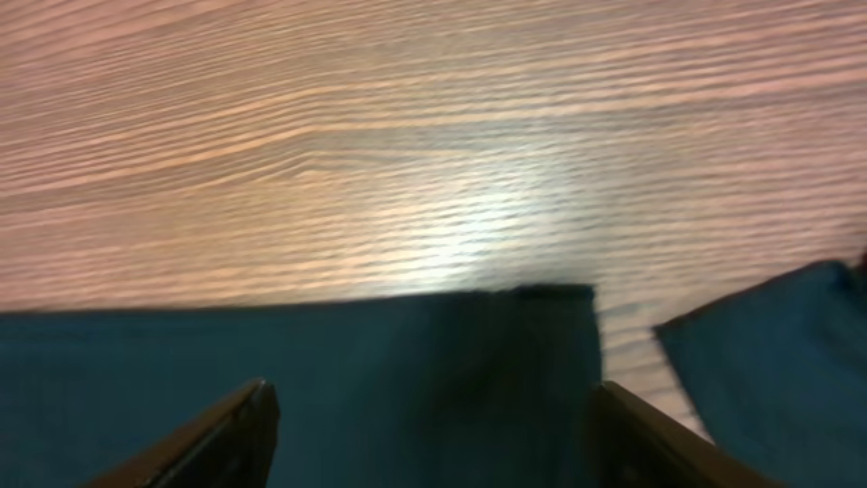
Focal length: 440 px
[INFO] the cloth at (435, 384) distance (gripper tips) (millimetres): 118
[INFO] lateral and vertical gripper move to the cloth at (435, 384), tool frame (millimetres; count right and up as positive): 2, -76
